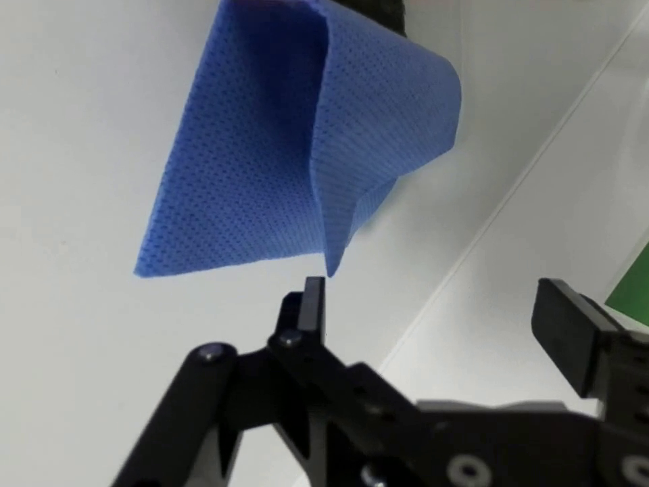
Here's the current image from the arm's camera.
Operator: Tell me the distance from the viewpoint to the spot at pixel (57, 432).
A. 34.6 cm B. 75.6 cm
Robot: A.
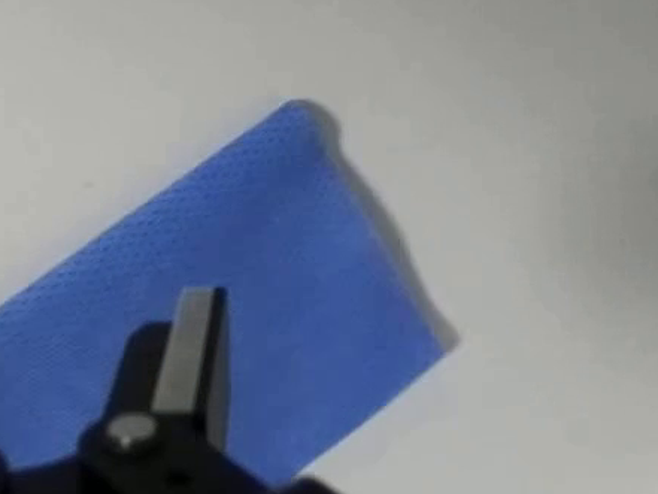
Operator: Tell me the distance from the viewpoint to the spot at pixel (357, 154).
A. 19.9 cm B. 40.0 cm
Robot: B.
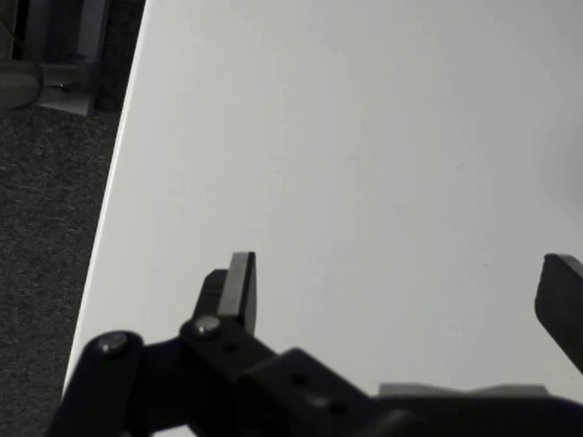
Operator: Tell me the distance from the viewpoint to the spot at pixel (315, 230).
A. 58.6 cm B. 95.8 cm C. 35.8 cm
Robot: C.
